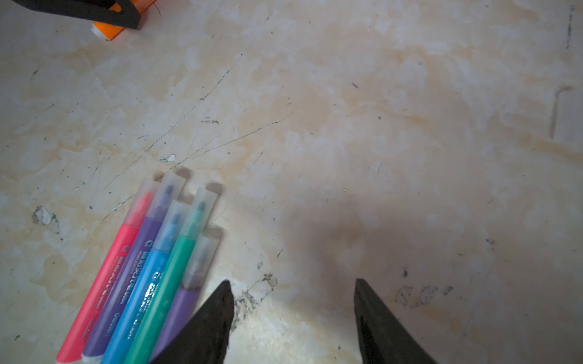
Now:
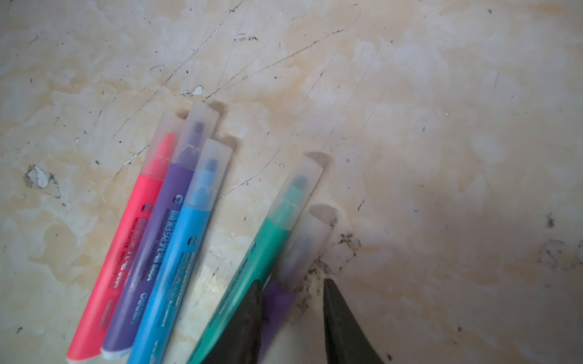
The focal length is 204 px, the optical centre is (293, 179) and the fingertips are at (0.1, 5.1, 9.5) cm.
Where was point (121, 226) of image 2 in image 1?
[105, 262]
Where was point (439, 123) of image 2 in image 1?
[338, 196]
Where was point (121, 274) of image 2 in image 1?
[102, 298]
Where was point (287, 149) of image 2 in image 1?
[232, 208]
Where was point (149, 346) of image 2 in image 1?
[117, 353]
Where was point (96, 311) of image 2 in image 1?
[81, 326]
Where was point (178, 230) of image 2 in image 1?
[146, 267]
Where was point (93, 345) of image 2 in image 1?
[77, 351]
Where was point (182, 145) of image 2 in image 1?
[155, 203]
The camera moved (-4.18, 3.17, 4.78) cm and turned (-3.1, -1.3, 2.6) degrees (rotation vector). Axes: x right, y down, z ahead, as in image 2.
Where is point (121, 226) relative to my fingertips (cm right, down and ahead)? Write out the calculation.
Same point in image 1: (105, 262)
Lens distortion: small, but non-square pixels can throw off triangulation
Depth ≈ 11.3 cm
Right of the camera = (x − centre x) × depth ÷ focal length = (121 − 293) × 11.3 ÷ 204 = -9.5 cm
Down from the camera = (y − centre y) × depth ÷ focal length = (226 − 179) × 11.3 ÷ 204 = 2.6 cm
From the fingertips = (right, down, depth) − fingertips = (-9.5, 2.6, 11.3) − (0.1, 5.1, 9.5) = (-9.6, -2.5, 1.8) cm
Between the fingers? no
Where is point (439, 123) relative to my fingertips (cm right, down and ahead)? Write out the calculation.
Same point in image 1: (338, 196)
Lens distortion: small
With the camera's turn undone = (338, 196) rotated by (3.1, 1.3, -2.6) degrees = (343, 183)
Disparity in x = 343 − 439 = -96 px
Pixels from centre = 343 − 293 = 50 px
Depth = (focal length × move right − pixels from centre × move ahead) ÷ disparity = (204 × (-4.18) − 50 × 4.78) ÷ (-96) = (-852.72 − 239) ÷ (-96) = -1091.72 ÷ (-96) = 11.4 cm
Right of the camera ≈ 8.2 cm
Down from the camera ≈ -2.9 cm
From the fingertips = (right, down, depth) − fingertips = (8.2, -2.9, 11.4) − (0.1, 5.1, 9.5) = (8.1, -8.0, 1.9) cm
Between the fingers? no
